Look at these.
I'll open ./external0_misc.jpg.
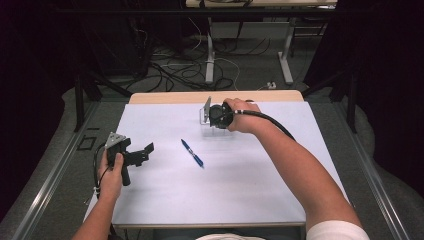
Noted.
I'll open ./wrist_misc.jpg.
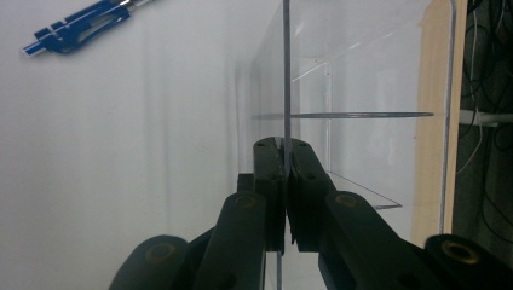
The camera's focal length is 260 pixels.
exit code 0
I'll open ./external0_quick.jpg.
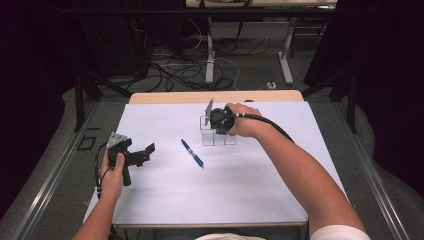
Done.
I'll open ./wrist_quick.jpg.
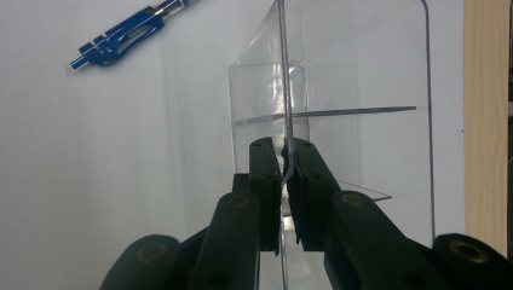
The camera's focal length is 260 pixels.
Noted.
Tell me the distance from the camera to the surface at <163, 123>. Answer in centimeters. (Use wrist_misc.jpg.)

17.9 centimetres

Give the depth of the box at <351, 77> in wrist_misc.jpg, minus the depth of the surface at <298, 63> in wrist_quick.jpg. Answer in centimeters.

3.5 centimetres

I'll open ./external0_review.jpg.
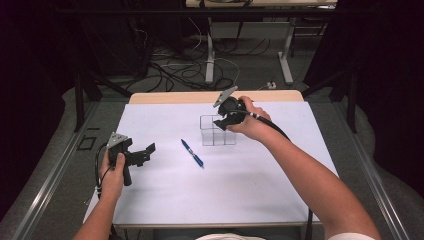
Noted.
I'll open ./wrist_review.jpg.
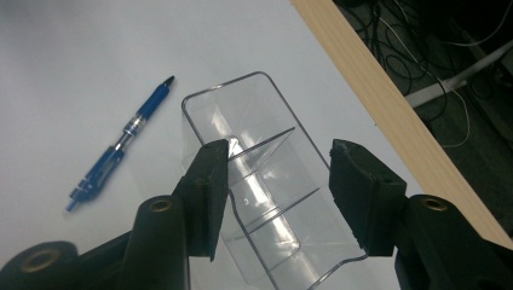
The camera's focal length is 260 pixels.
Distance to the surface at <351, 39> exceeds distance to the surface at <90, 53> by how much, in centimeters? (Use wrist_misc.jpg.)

6.9 centimetres

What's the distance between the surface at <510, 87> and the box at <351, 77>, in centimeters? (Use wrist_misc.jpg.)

172.5 centimetres

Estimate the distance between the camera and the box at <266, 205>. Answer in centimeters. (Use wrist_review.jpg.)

24.5 centimetres

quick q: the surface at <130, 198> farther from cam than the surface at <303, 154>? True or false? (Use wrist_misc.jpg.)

True

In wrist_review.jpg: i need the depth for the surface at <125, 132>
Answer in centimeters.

22.8 centimetres

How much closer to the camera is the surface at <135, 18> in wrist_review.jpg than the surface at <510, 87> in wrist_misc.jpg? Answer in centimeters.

110.1 centimetres

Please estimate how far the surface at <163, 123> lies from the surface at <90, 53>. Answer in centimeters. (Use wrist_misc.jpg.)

6.0 centimetres

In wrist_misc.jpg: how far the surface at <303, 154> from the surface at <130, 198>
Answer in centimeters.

13.3 centimetres

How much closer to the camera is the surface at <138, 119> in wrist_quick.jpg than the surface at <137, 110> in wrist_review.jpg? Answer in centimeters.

7.9 centimetres

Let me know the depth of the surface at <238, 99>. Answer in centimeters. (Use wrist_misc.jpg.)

19.7 centimetres

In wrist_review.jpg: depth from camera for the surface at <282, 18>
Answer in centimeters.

34.3 centimetres

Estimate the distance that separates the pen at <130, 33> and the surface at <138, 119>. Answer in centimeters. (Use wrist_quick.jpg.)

5.2 centimetres

